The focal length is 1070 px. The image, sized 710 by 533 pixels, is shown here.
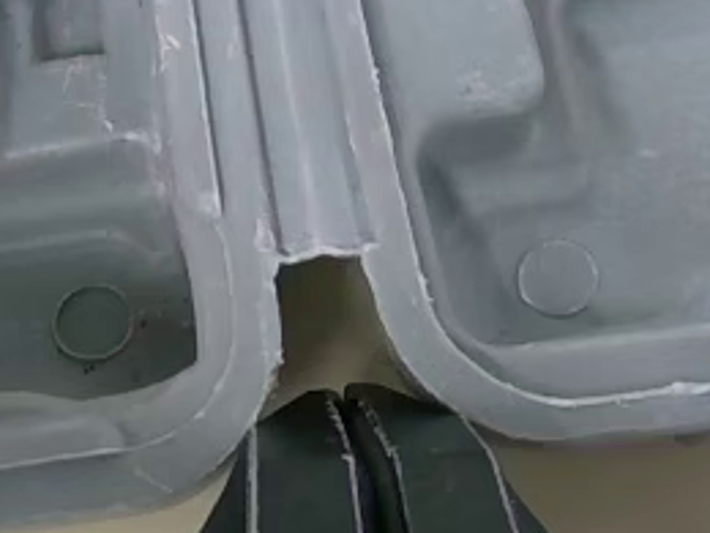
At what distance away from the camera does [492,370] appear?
88 millimetres

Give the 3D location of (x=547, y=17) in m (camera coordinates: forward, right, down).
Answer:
(0.110, 0.019, -0.024)

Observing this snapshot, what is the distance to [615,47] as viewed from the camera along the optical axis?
0.368ft

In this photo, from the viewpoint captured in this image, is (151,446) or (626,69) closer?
(151,446)

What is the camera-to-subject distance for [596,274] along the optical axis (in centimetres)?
10.4

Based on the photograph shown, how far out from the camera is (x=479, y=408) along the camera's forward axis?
0.086m

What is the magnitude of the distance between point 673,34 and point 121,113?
56mm

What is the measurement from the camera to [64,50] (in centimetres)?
10.5

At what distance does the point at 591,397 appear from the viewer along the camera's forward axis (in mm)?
89

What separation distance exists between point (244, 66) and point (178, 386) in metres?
0.029

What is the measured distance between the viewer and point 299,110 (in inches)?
3.67

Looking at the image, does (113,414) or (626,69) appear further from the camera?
(626,69)

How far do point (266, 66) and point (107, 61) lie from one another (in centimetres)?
1.7

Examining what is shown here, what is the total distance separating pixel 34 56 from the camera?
0.103 m

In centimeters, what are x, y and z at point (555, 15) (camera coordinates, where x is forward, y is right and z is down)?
(11.0, 1.9, -2.4)

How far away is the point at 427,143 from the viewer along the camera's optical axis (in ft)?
0.333

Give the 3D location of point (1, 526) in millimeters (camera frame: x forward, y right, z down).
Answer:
(82, -28, 21)

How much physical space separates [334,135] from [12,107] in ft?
0.103

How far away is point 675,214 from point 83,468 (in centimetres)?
6.2

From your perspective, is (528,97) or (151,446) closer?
(151,446)

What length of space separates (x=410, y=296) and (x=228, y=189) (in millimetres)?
17
